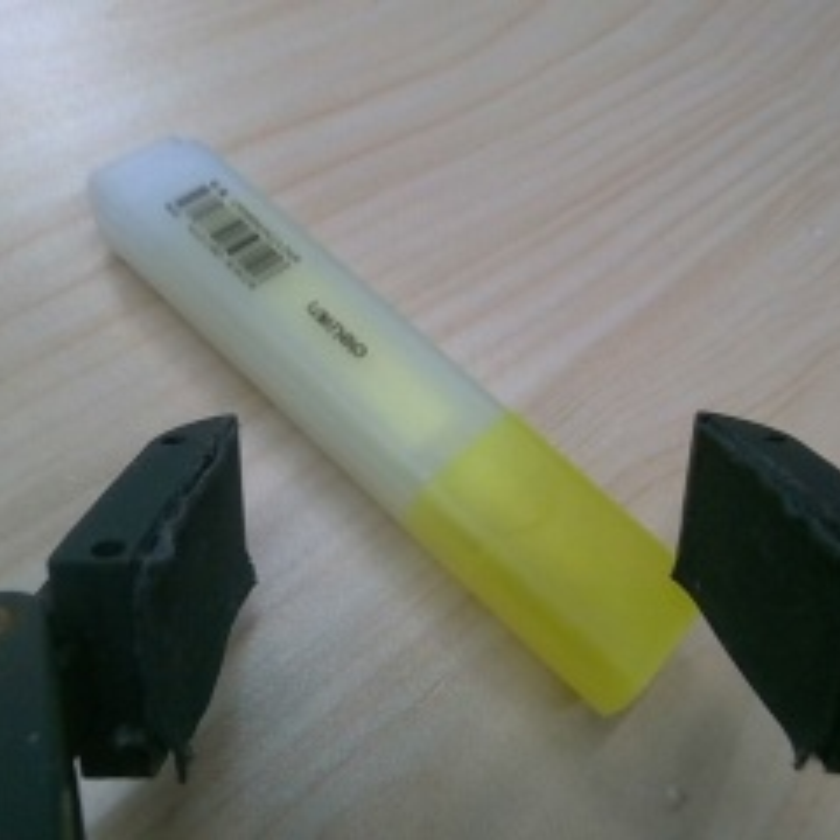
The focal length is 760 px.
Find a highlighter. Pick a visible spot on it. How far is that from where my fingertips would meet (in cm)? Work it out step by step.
Where the fingertips would meet: pixel (457, 470), depth ≈ 11.4 cm
Highlighter: pixel (386, 411), depth ≈ 11.4 cm
Forward = object depth - fingertip depth = 11.4 - 11.4 = 0.0 cm
Right of the fingertips ≈ -1.0 cm
Down from the fingertips ≈ -0.9 cm
Straight-line distance = √(forward² + right² + down²) = √(0.0² + (-1.0)² + (-0.9)²) = 1.3 cm
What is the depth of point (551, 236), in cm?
15.8
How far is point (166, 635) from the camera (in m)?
0.070
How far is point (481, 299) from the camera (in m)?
0.147
